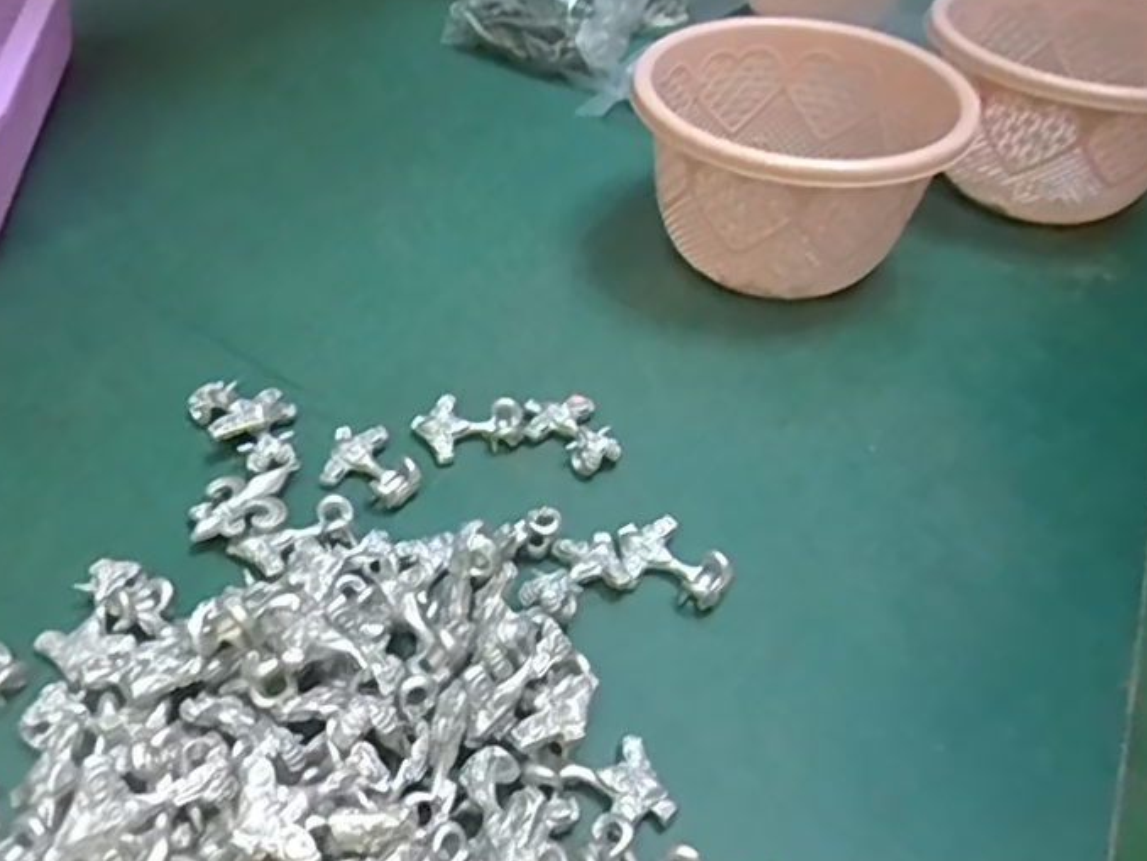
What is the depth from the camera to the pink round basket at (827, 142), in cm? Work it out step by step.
Edge pixels: (629, 100), (980, 100)
True size across the view ~ 16.7 cm
Size in the image = 980 - 629 = 351 px
Focal length ~ 960 px
Depth = focal length * true size / size in the image = 960 * 16.7 / 351 = 45.7 cm
